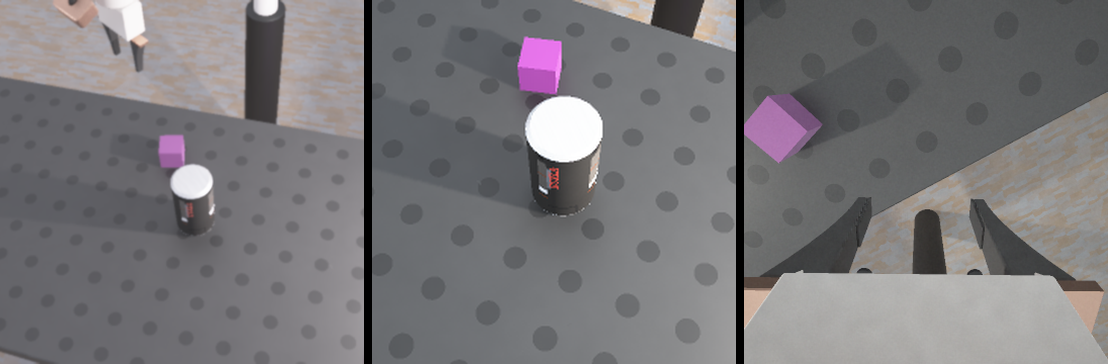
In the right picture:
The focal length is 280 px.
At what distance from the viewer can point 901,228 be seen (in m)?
1.013

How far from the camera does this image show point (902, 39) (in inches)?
10.42

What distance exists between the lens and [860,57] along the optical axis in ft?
0.882

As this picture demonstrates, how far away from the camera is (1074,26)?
0.264 m

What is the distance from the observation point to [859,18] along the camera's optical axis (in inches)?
10.16

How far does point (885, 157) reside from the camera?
303 millimetres

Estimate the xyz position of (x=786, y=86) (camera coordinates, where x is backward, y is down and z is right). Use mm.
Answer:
(-277, -94, -137)

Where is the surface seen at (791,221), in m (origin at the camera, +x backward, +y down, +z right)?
(-0.327, 0.046, -0.157)

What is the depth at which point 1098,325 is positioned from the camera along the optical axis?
1.187m

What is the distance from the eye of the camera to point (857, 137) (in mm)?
295

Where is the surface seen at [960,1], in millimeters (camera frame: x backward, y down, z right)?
(-255, -164, 31)

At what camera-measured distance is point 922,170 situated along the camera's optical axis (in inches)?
12.15
